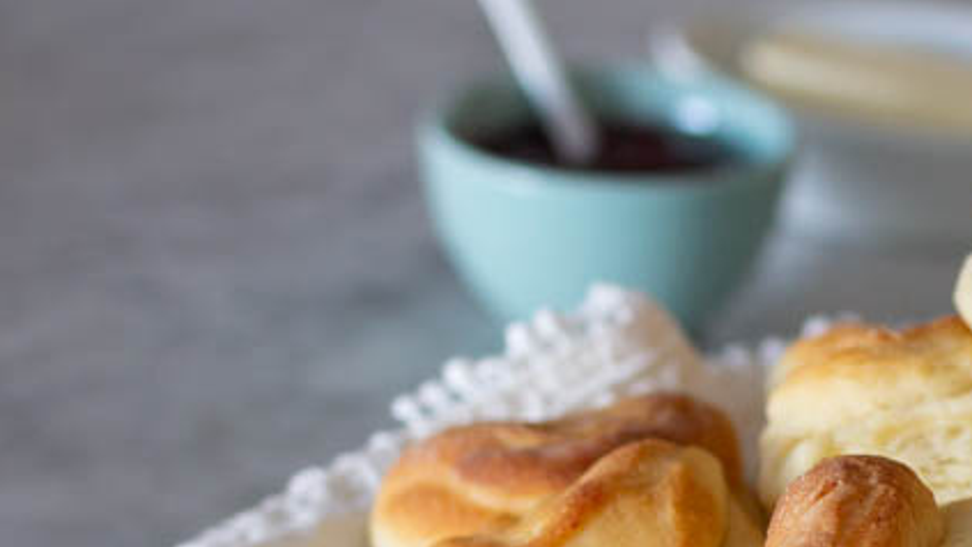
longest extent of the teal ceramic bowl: 3.6 inches
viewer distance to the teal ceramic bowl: 34.6 inches
